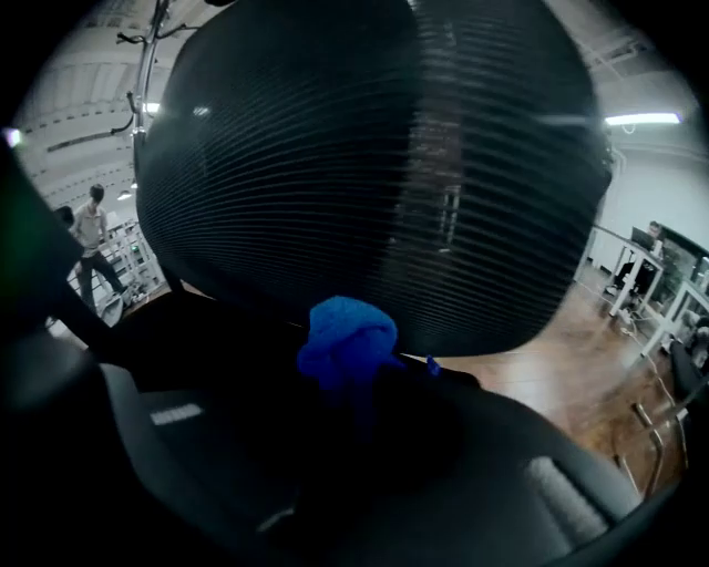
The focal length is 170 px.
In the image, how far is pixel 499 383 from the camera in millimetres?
513

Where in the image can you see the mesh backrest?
(377,166)

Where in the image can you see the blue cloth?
(349, 336)
